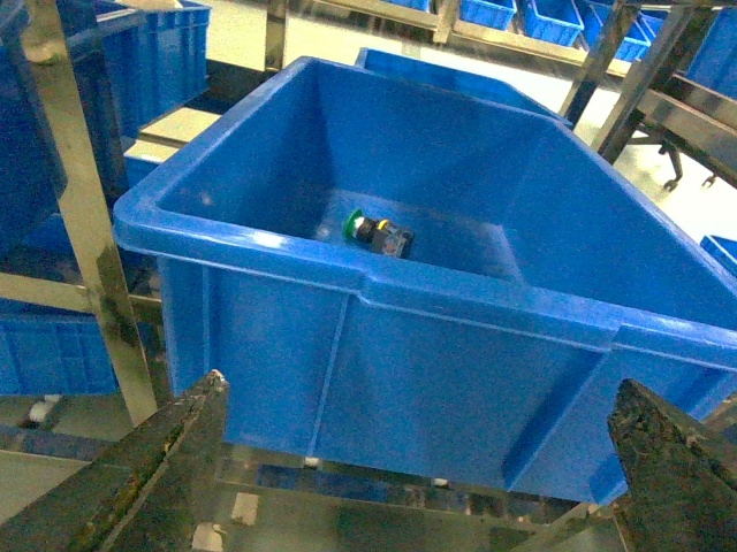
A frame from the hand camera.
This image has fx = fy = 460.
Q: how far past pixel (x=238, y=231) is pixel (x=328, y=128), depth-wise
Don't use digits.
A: four hundred thirty-three millimetres
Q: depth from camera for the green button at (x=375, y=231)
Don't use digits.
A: five hundred twenty-seven millimetres
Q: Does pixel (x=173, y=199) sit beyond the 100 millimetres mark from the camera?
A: yes
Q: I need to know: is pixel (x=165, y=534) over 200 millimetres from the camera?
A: no
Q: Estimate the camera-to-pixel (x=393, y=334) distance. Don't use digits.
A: two hundred thirty-four millimetres
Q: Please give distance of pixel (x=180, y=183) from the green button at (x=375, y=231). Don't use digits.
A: three hundred eleven millimetres
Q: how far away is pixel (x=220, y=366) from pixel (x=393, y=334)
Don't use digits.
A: one hundred one millimetres
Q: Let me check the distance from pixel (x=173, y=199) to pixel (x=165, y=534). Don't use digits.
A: one hundred eighty-five millimetres
